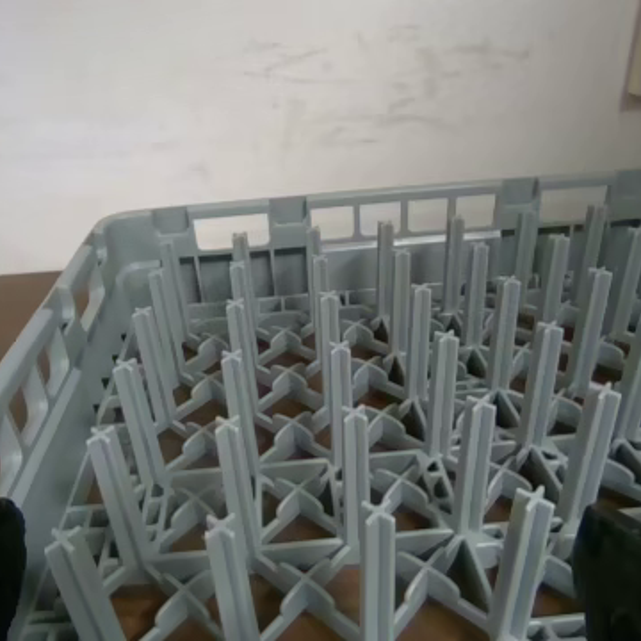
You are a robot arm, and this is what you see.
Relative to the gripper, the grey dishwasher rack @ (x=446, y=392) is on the right.
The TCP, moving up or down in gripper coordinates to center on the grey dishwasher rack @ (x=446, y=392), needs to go 3.7 in down.
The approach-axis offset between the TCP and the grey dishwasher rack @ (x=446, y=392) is 7.6 in.
